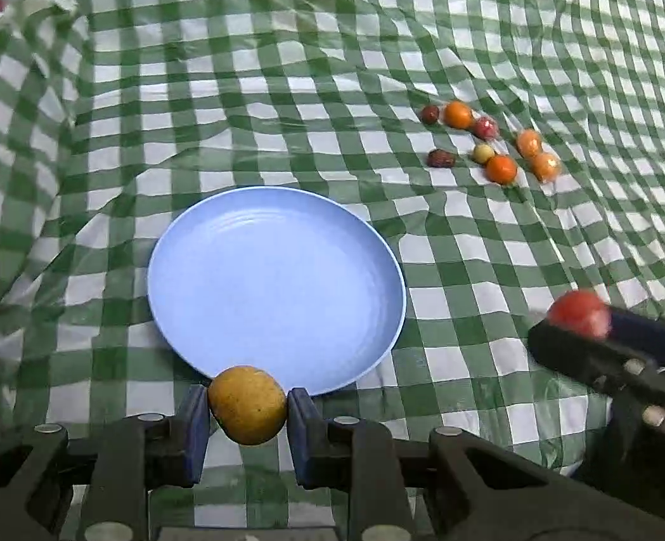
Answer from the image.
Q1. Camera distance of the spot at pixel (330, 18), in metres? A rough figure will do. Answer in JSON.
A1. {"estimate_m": 0.59}

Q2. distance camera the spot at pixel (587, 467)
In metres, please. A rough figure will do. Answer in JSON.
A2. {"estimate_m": 0.33}

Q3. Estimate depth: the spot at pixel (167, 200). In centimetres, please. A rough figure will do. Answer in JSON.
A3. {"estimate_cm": 41}

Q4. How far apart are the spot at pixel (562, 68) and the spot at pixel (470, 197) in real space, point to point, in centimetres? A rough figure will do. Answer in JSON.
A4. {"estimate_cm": 42}

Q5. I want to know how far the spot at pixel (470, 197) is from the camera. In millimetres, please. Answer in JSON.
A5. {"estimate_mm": 496}

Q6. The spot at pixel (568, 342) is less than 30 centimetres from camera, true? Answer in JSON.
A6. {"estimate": true}

